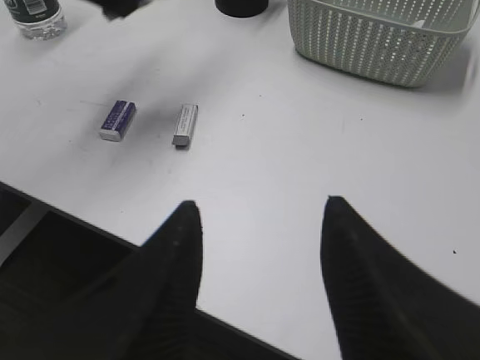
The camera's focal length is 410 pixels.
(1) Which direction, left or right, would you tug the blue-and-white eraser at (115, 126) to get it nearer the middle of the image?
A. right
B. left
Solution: A. right
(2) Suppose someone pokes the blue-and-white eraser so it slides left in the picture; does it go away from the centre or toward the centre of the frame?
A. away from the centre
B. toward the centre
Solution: A. away from the centre
